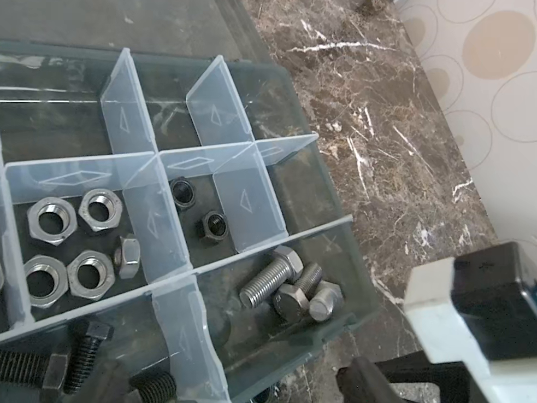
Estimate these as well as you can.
Operator: Estimate how much forward motion is left before the fingertips draw even with the black nut near 214,223. (Unit: centimeters)
Robot: 16.2 cm
Operator: Is my end effector aligned on the black nut near 214,223 inside 5 cm? Return a boolean.
Robot: false
Operator: What's the approach-axis offset to the silver nut near 50,205 from the fingertips? (Unit: centimeters)
Robot: 11.3 cm
Operator: The gripper needs to line up with the silver nut near 50,205; what side-to-side move does that take? (Unit: centimeters)
Robot: left 9.9 cm
